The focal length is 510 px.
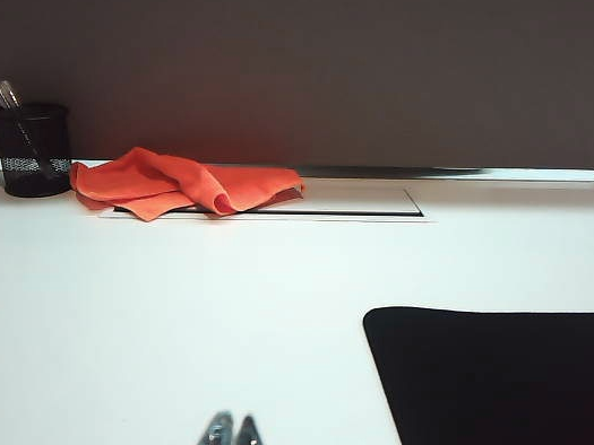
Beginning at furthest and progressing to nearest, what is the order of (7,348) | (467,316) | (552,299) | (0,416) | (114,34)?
(114,34) → (552,299) → (467,316) → (7,348) → (0,416)

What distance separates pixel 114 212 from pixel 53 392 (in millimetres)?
298

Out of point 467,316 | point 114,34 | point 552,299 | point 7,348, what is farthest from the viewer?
point 114,34

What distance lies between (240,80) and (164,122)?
0.384 ft

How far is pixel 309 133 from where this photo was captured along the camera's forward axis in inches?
27.84

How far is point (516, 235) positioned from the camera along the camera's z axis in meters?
0.593

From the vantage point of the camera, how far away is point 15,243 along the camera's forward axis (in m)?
0.519

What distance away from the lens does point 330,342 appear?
0.395 meters

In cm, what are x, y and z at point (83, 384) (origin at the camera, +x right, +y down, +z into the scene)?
(-14.3, 10.9, 34.0)

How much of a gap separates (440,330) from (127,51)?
1.644 ft

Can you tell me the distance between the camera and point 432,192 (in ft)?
2.339

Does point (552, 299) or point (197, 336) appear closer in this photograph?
point (197, 336)

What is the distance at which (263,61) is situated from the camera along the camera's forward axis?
659 millimetres

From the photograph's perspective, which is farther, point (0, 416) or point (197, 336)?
point (197, 336)

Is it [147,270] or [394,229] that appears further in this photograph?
[394,229]

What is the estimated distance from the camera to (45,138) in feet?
2.032

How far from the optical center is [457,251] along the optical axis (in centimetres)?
54.9

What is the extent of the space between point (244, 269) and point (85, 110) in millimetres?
350

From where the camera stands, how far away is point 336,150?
0.721 metres

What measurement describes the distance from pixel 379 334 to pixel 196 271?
0.606ft

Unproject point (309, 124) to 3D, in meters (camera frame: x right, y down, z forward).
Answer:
(0.017, -0.133, 0.701)

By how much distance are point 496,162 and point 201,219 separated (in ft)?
1.414

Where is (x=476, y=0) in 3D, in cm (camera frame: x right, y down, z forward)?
(22.1, -27.4, 64.4)
